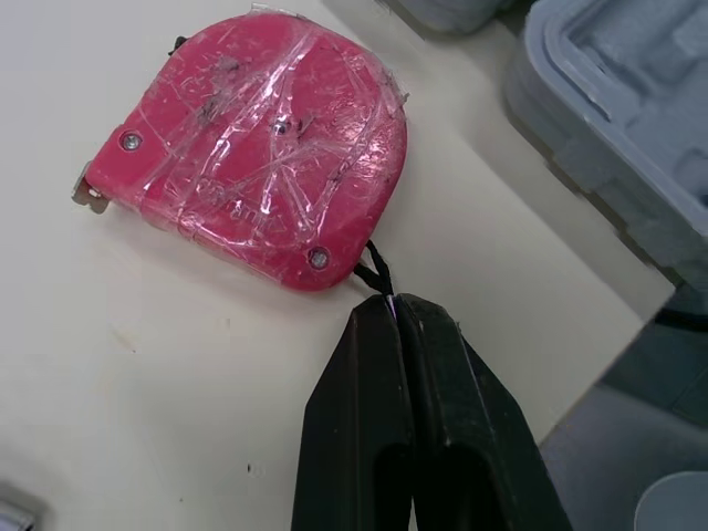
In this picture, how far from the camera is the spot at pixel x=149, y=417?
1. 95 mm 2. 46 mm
1. 95 mm
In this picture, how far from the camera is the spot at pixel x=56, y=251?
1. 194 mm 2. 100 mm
2. 100 mm
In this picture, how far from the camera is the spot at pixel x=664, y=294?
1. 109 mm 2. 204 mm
1. 109 mm
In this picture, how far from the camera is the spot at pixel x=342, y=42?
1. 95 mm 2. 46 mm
1. 95 mm
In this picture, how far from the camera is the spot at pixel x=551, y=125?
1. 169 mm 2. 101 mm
2. 101 mm
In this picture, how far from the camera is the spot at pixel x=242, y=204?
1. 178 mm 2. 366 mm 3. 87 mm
3. 87 mm
